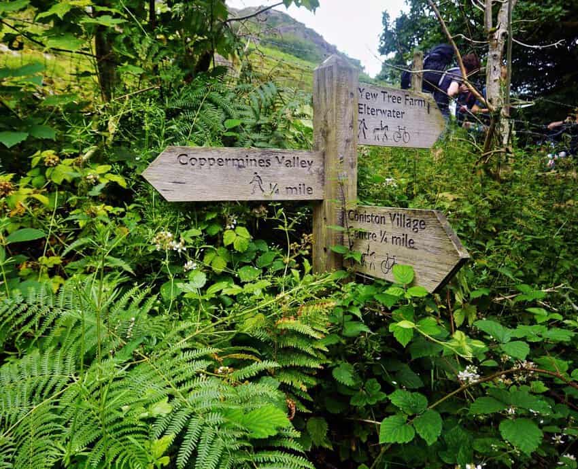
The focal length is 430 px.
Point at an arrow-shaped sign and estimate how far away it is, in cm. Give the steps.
Pixel: (236, 174)
Edges: (143, 172), (324, 175)
Span in the image = sqrt((324 - 143)^2 + (175 - 172)^2) = 181 px
Real span: about 48.6 cm
Distance from the camera = focal length * real span / span in the image = 430 * 48.6 / 181 = 115.5 cm
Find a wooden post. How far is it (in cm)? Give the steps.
Pixel: (335, 155)
Edges: (329, 269), (339, 57)
Span in the image = sqrt((339 - 329)^2 + (269 - 57)^2) = 212 px
Real span: about 62.5 cm
Distance from the camera = focal length * real span / span in the image = 430 * 62.5 / 212 = 126.8 cm
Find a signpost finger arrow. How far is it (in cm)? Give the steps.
Pixel: (405, 244)
Edges: (348, 226), (466, 260)
Span in the image = sqrt((466 - 348)^2 + (260 - 226)^2) = 123 px
Real span: about 29.4 cm
Distance from the camera = focal length * real span / span in the image = 430 * 29.4 / 123 = 102.8 cm
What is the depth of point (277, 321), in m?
0.942
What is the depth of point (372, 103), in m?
1.288
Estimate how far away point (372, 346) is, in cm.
104.6
